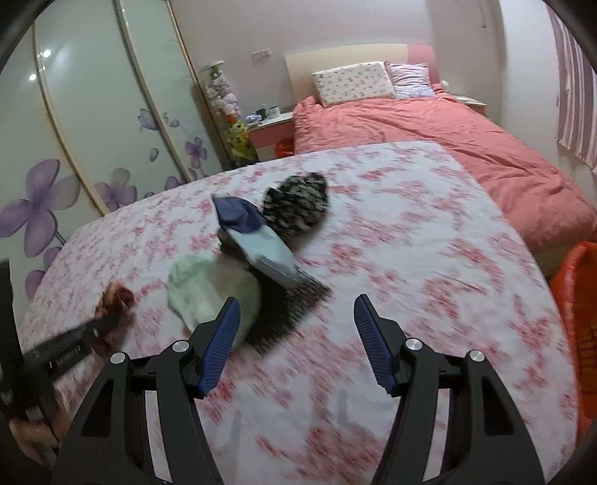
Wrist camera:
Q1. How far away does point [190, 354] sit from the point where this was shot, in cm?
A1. Roughly 7.0 centimetres from the viewpoint.

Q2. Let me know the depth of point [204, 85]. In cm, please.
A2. Approximately 167.9 centimetres.

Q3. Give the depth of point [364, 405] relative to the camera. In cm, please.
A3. About 11.5 centimetres.

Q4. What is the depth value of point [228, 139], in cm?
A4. Roughly 206.9 centimetres.

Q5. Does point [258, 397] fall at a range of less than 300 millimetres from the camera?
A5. Yes

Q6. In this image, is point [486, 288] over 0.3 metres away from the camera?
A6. No

